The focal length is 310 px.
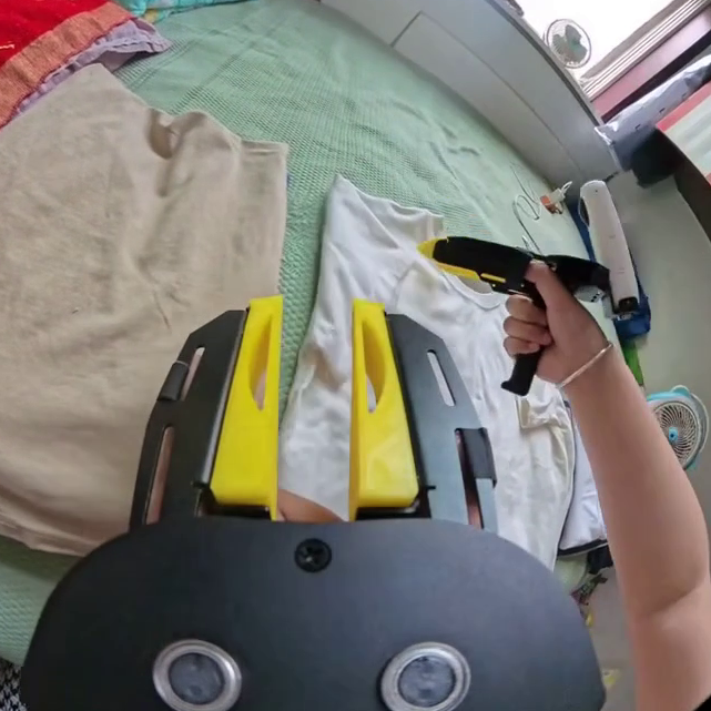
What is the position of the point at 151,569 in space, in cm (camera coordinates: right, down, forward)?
(-3.6, 4.1, 4.2)

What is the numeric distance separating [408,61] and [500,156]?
2.020 feet

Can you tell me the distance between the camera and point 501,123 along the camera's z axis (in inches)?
51.84

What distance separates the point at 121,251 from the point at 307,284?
0.663 feet

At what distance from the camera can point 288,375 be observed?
0.295 meters

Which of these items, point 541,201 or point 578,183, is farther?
point 578,183

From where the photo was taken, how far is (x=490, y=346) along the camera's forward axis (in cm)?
52.7

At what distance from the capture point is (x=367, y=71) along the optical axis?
0.697 m

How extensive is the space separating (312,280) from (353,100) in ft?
1.791

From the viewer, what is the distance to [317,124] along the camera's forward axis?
466 millimetres

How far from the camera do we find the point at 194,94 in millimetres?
335

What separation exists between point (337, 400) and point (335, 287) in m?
0.133

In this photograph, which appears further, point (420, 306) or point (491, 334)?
point (491, 334)

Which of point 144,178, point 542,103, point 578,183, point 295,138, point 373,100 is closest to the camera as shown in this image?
point 144,178

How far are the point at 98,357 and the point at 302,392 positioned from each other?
0.188m

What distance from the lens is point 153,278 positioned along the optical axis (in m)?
0.196

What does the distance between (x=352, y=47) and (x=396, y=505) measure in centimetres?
126.4

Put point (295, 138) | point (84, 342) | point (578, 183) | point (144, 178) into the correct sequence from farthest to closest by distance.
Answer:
point (578, 183) > point (295, 138) > point (144, 178) > point (84, 342)

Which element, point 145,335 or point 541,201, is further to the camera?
point 541,201

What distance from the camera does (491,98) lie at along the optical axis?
1.199 metres

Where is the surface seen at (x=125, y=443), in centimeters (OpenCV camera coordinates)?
(-14.0, 5.9, 15.7)

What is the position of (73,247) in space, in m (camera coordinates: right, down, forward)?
(-0.198, -0.072, 0.153)

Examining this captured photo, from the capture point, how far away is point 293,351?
0.309 m
